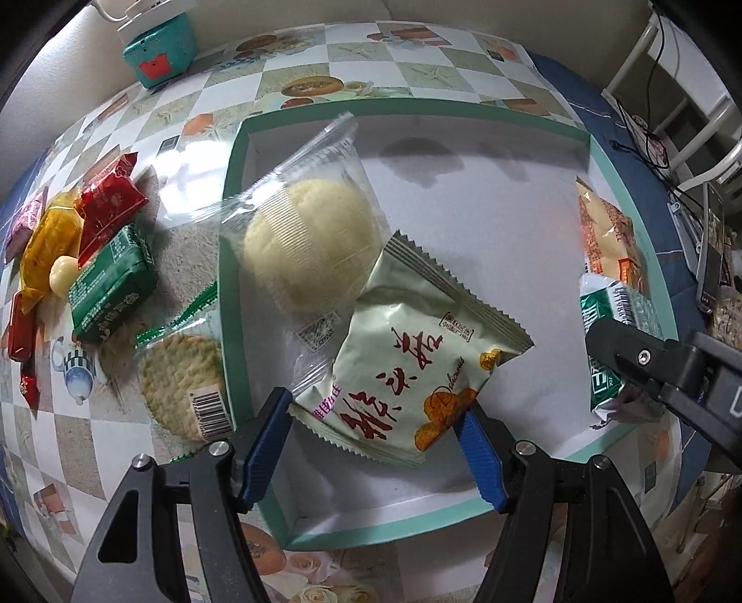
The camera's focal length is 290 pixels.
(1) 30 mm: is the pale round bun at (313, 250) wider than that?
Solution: Yes
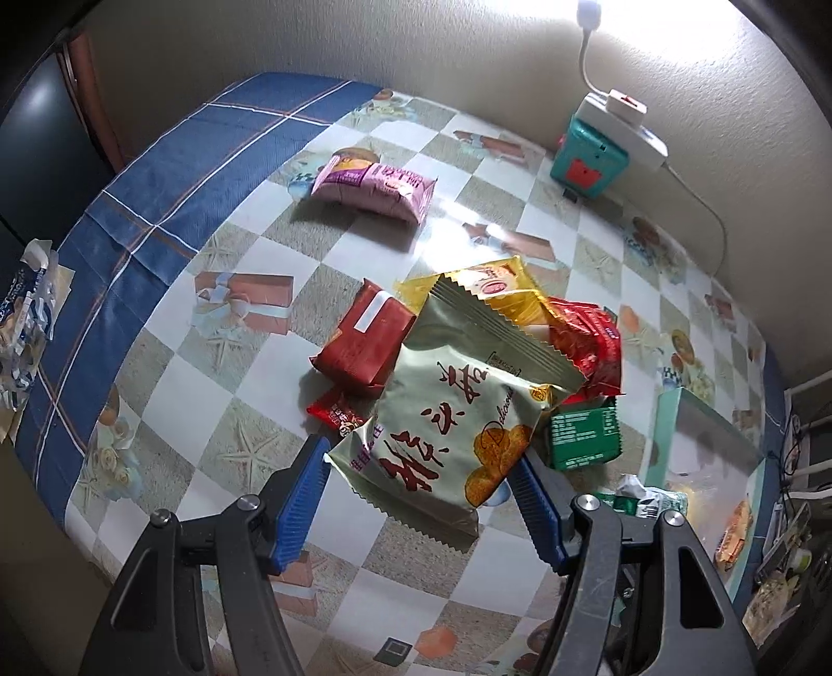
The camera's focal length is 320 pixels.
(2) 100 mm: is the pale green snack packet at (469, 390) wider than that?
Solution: No
